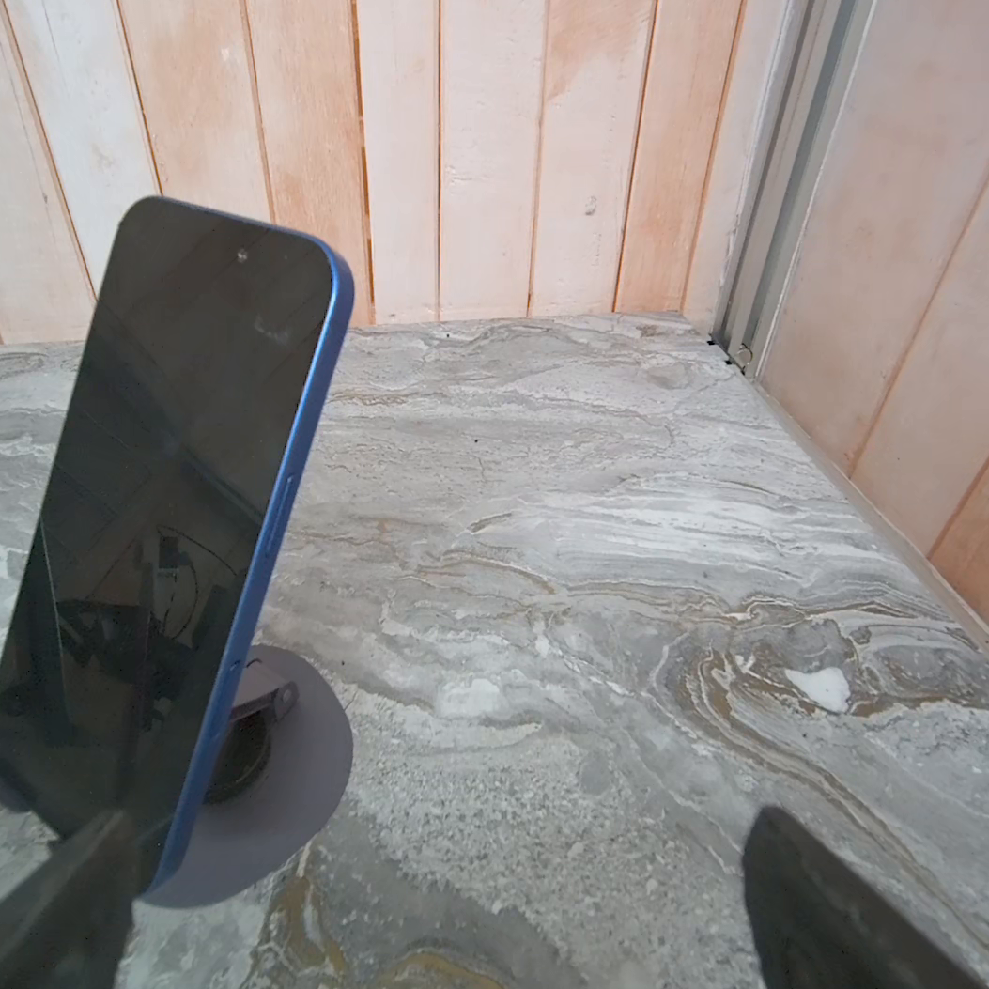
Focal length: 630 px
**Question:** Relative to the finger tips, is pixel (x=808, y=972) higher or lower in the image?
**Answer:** Lower.

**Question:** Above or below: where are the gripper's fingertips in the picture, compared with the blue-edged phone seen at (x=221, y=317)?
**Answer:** Below.

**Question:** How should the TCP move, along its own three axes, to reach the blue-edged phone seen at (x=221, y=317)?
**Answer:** 4.7 cm to the left / 5.5 cm up / 8.2 cm forward.

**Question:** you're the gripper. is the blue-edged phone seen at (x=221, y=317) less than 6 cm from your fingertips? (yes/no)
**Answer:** No.

